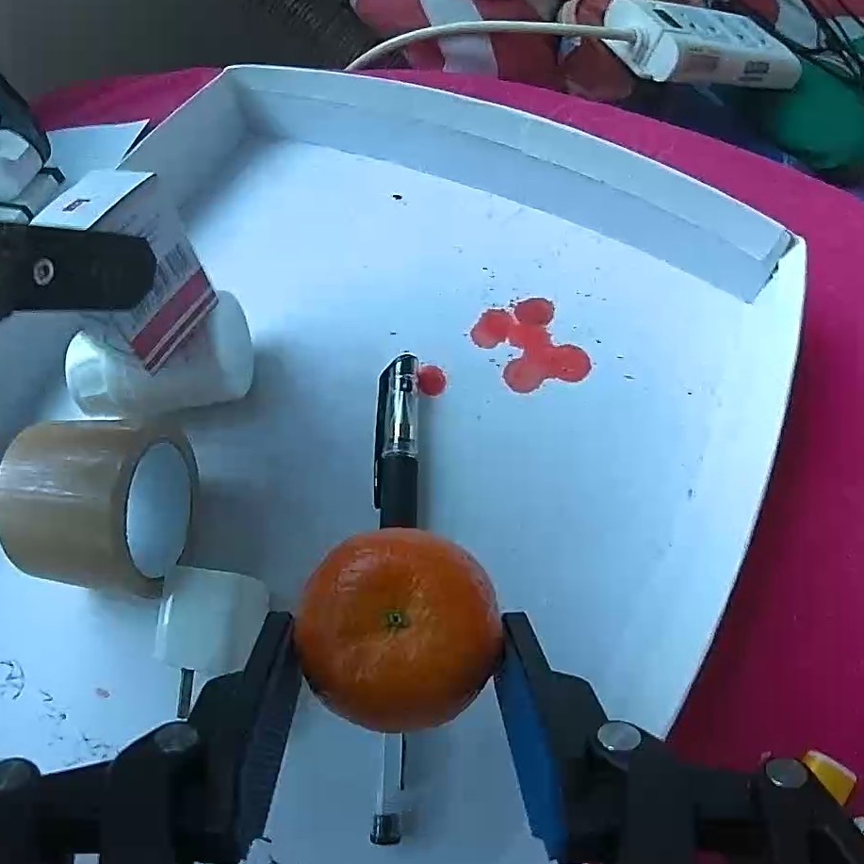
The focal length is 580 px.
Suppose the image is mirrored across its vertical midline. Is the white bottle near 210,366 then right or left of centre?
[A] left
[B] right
[B]
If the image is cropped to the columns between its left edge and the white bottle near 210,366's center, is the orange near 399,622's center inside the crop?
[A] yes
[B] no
[B]
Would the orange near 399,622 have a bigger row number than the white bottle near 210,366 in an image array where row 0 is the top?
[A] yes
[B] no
[A]
